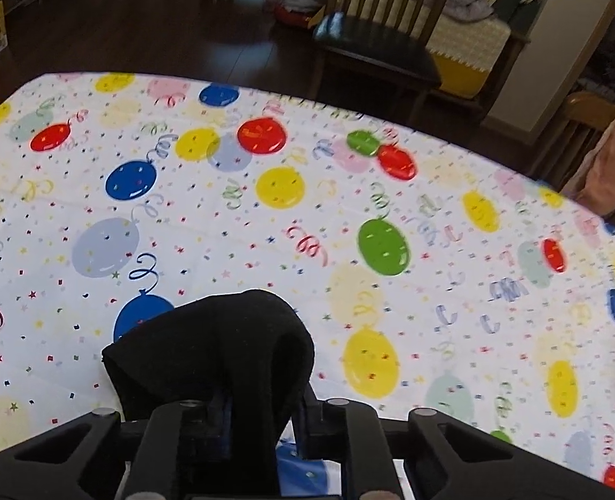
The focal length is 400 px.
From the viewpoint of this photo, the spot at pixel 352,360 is 241 mm away.
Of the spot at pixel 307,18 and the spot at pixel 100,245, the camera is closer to the spot at pixel 100,245.
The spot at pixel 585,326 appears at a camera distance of 306 mm.
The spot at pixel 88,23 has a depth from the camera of 1803 mm.
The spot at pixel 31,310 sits 209 mm from the camera.
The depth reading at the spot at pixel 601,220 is 410 mm.
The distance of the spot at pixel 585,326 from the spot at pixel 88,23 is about 2550 mm.
